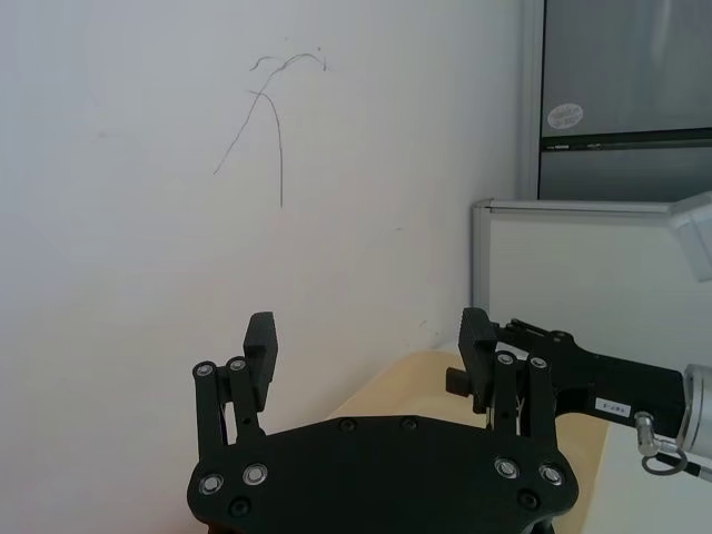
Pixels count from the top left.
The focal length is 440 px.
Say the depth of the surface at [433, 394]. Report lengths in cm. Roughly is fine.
65
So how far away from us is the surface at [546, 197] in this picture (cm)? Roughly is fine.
94
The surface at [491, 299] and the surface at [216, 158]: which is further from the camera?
surface at [491, 299]
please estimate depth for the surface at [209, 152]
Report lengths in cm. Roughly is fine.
34
